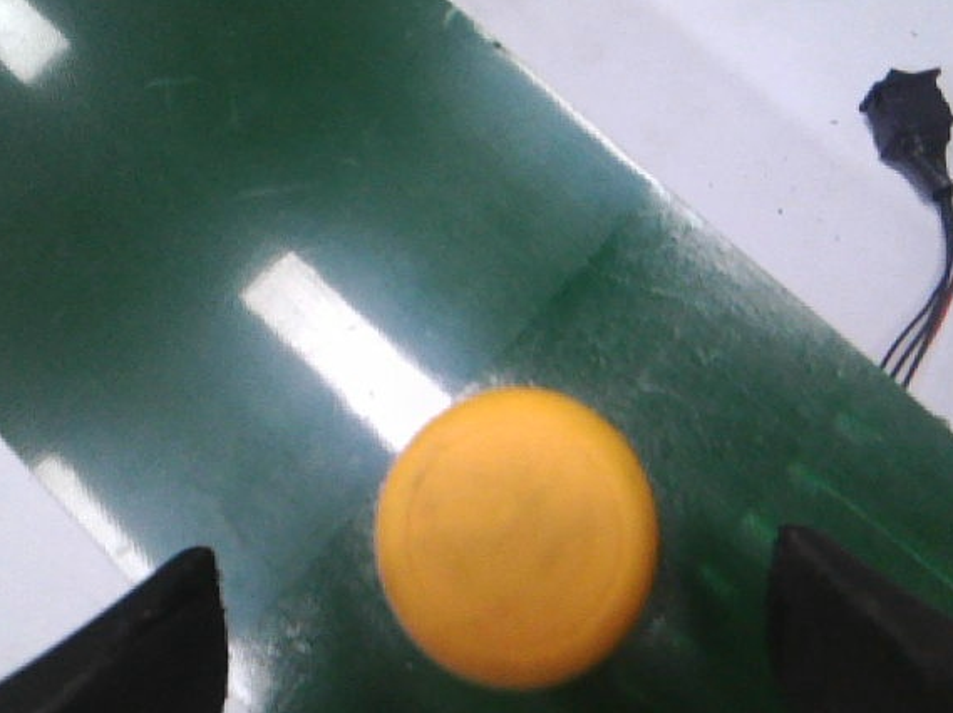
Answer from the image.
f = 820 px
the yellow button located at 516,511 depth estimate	12 cm.
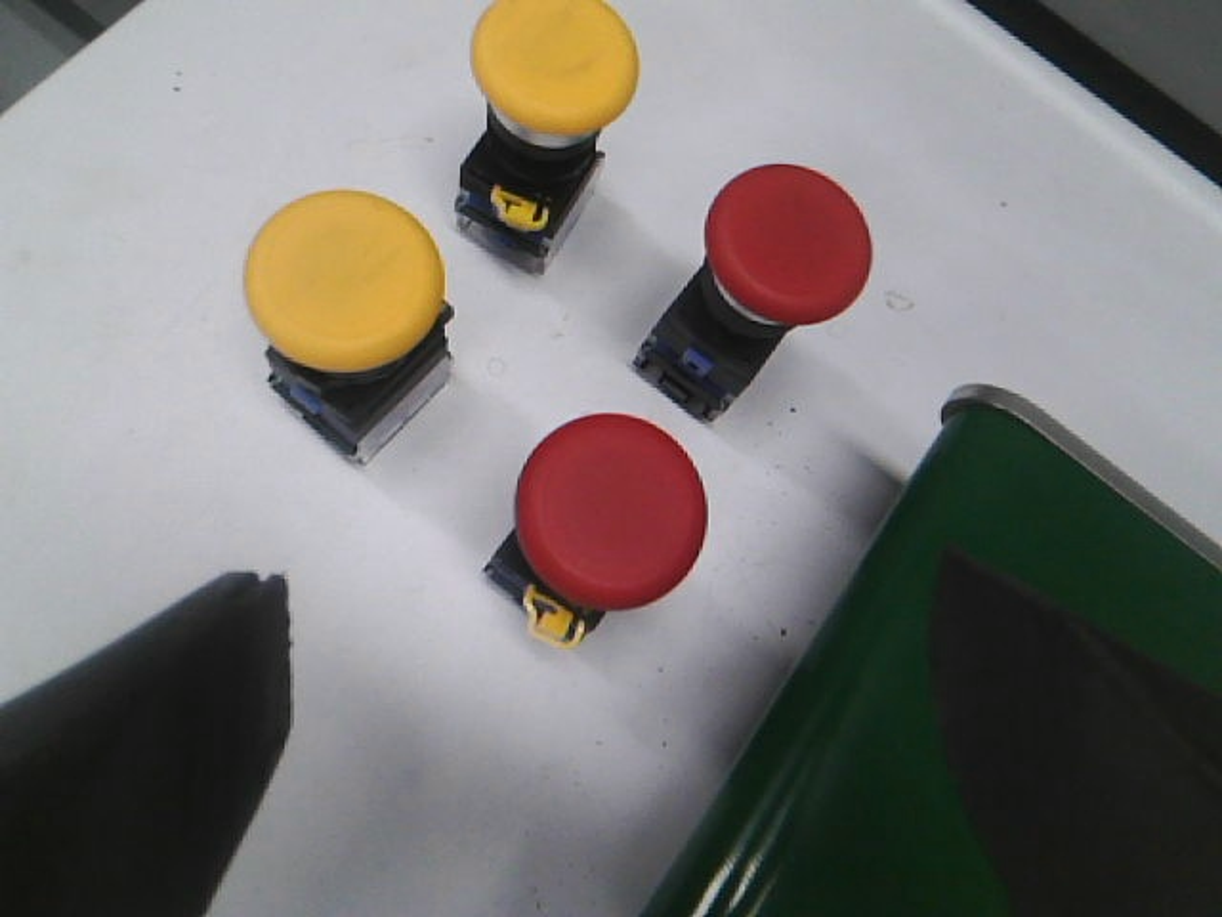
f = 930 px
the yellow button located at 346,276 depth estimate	18 cm.
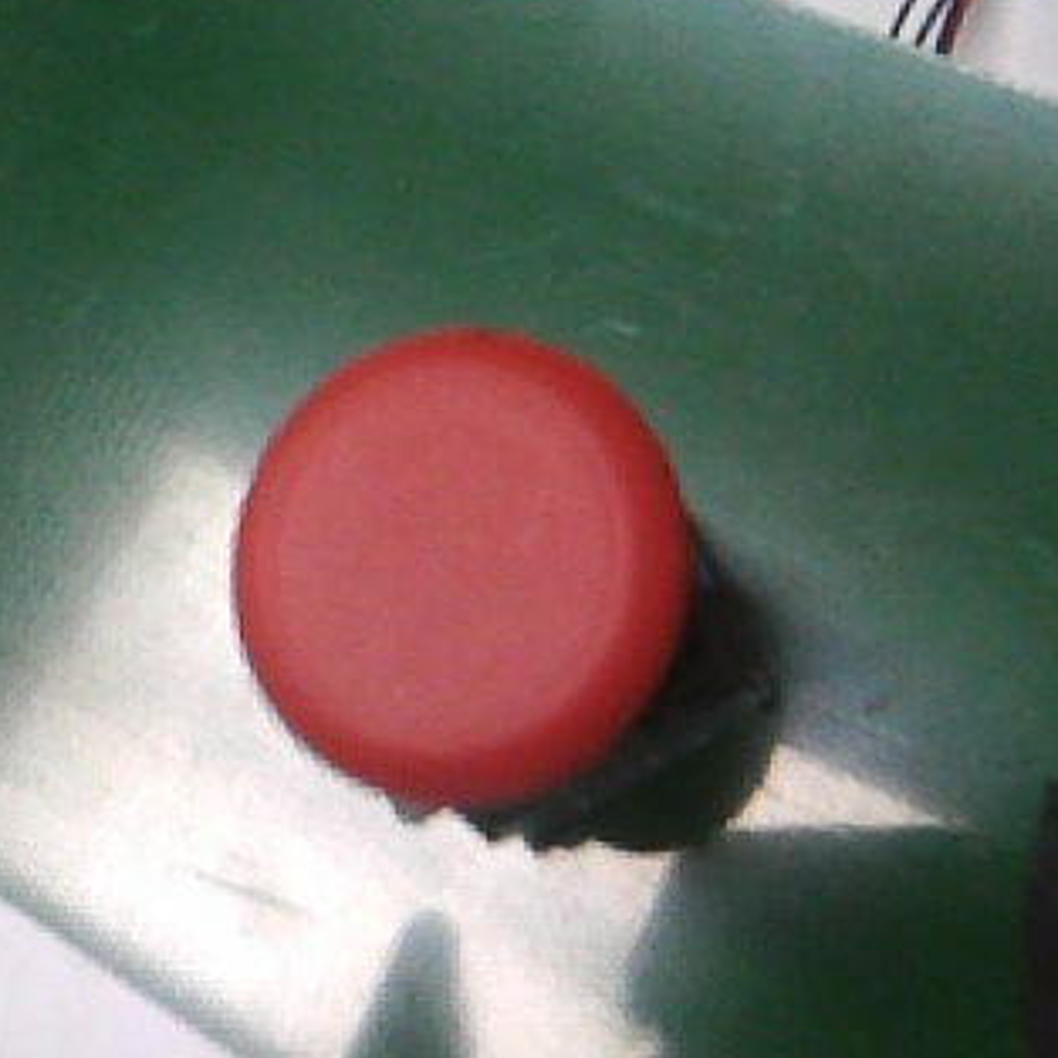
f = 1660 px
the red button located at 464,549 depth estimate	12 cm.
